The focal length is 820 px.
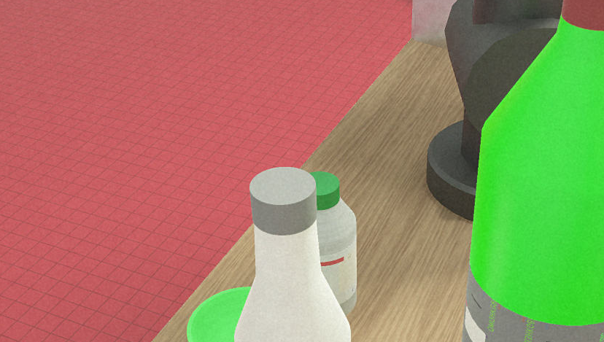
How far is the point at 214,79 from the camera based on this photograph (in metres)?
2.504

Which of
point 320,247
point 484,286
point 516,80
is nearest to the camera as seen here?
point 484,286

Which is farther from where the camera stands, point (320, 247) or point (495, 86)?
point (495, 86)

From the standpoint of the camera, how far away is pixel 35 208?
197.8 cm

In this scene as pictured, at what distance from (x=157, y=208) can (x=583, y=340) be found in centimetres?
162.9

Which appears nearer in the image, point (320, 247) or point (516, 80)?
point (320, 247)

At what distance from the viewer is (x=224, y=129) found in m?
2.251

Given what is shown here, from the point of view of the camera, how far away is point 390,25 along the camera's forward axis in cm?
278.3

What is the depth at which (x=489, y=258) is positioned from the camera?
15.87 inches

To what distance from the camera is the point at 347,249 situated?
0.591 meters

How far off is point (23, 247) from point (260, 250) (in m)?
1.601

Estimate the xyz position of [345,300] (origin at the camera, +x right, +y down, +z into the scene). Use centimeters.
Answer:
(3.3, 9.7, 61.6)

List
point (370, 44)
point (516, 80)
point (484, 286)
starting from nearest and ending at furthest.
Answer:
point (484, 286)
point (516, 80)
point (370, 44)

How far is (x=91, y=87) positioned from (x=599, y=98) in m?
2.286

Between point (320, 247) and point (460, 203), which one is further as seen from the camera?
point (460, 203)

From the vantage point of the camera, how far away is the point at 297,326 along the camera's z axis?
1.277 ft

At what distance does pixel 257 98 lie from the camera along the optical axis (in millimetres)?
2392

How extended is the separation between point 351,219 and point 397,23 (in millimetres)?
2281

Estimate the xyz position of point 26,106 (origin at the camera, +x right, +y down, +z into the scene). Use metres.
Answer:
(-0.811, -0.191, 2.409)

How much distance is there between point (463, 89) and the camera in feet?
2.109

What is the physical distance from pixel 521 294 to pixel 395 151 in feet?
1.407

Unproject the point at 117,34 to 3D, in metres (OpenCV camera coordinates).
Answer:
(-0.635, -0.468, 2.810)

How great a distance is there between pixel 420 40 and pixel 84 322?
97.2 cm
